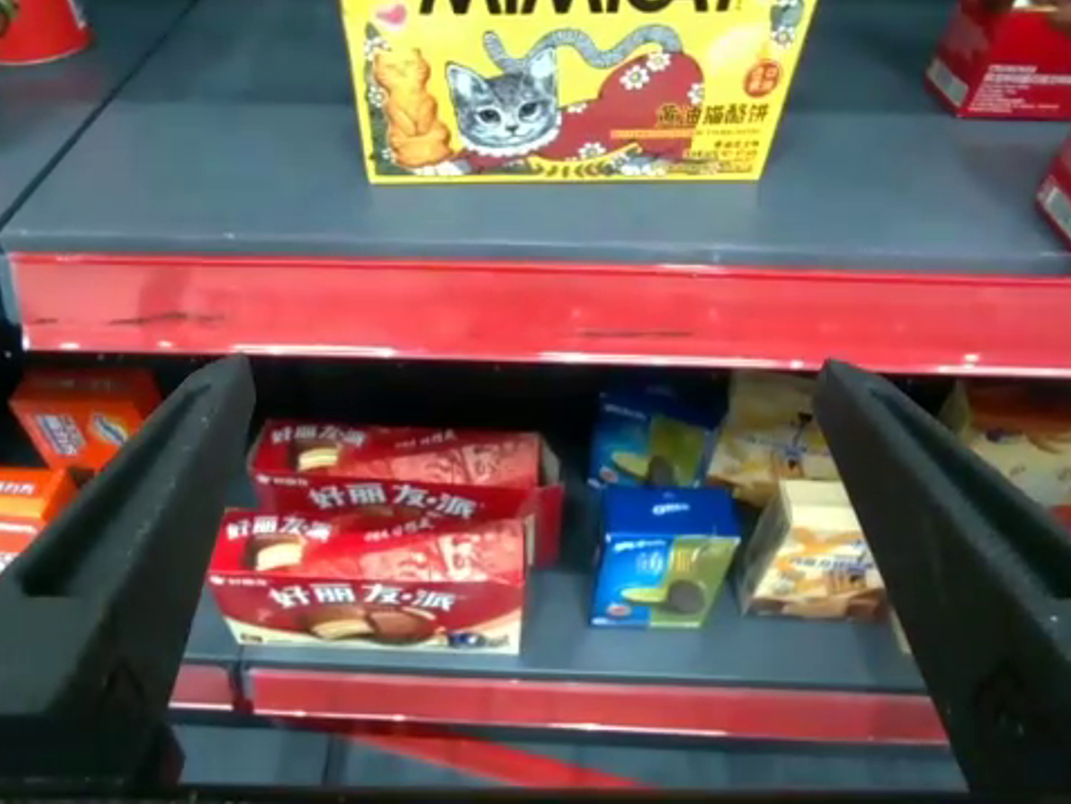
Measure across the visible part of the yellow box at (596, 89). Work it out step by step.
True size: about 17.3 cm
Edge pixels: (355, 89), (786, 89)
Size in the image = 786 - 355 = 431 px
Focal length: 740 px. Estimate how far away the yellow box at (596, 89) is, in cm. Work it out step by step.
Distance = focal length * true size / size in the image = 740 * 17.3 / 431 = 29.7 cm
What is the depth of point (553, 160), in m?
0.313
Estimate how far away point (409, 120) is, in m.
0.297
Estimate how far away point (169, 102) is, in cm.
38.1
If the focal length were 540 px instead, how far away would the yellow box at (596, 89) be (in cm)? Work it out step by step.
Distance = focal length * true size / size in the image = 540 * 17.3 / 431 = 21.7 cm
